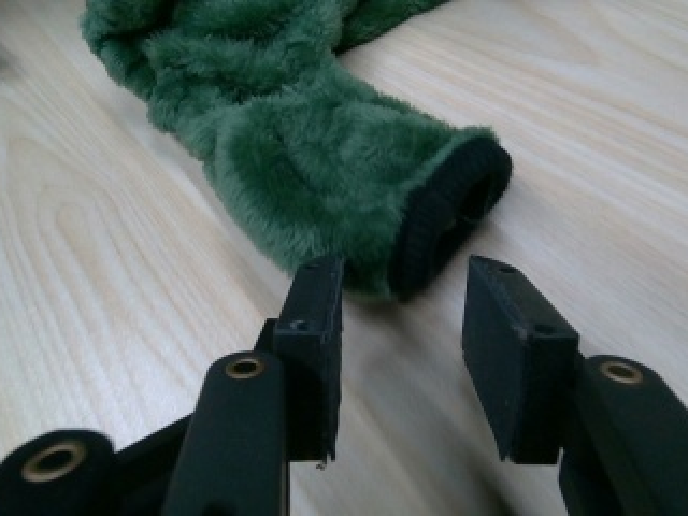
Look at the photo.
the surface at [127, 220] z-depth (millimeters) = 157
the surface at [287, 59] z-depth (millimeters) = 154
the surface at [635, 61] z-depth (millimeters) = 152
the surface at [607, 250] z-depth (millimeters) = 121
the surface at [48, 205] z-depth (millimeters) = 168
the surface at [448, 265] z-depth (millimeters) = 128
